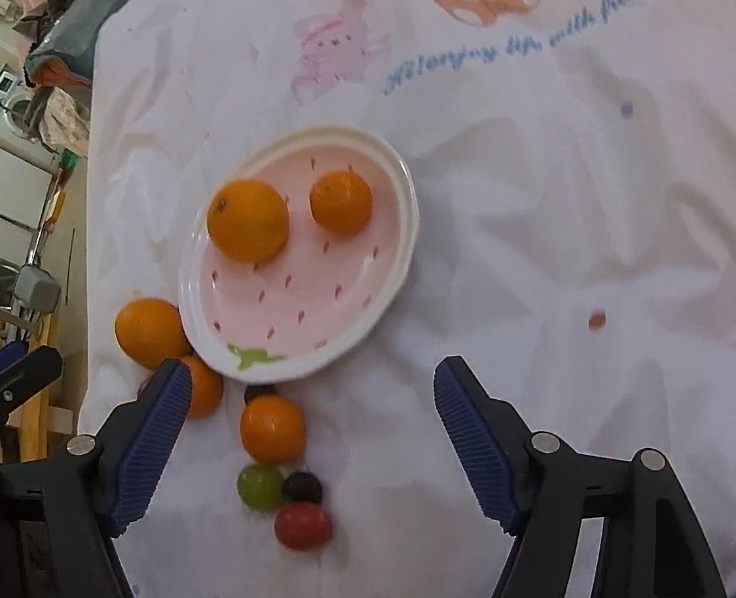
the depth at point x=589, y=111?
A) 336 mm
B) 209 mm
B
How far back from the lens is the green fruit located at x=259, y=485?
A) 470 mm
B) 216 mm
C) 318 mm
B
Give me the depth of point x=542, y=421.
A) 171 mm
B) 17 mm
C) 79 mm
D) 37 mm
A
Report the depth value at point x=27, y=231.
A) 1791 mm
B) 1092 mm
A
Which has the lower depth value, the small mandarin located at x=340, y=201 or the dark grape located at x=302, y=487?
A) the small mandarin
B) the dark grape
B
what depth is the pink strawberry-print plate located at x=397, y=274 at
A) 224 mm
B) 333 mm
A
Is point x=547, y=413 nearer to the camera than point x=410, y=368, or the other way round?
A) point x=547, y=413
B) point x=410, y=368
A
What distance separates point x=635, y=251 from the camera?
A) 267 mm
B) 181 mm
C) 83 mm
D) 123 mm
B
